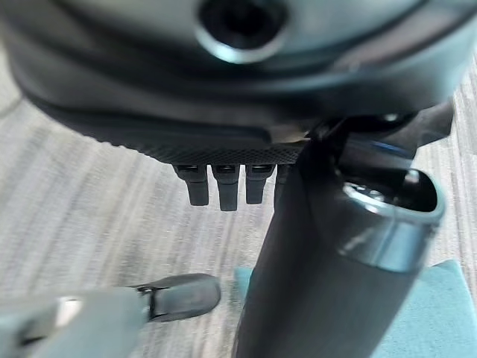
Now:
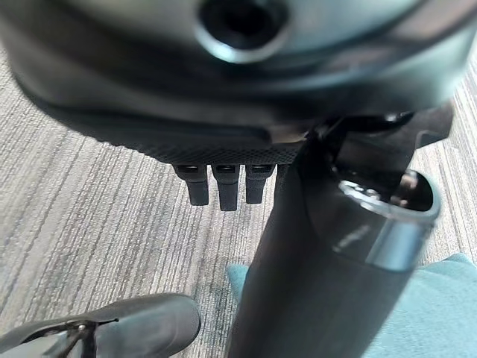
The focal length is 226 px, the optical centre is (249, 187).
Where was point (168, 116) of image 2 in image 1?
on the gripper
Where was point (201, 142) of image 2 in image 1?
on the gripper
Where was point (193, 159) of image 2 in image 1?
on the gripper
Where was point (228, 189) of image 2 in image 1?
on the gripper
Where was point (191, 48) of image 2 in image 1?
on the gripper
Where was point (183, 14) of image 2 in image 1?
on the gripper
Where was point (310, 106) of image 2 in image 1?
on the gripper
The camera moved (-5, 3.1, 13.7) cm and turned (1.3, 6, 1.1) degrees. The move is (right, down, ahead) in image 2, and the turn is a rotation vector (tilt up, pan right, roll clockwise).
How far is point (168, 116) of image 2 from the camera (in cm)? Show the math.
Same point in image 1: it moves with the camera, so can't triangulate
Estimated depth ≈ 5.7 cm
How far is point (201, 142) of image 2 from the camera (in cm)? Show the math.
Same point in image 1: it moves with the camera, so can't triangulate
Estimated depth ≈ 6.8 cm
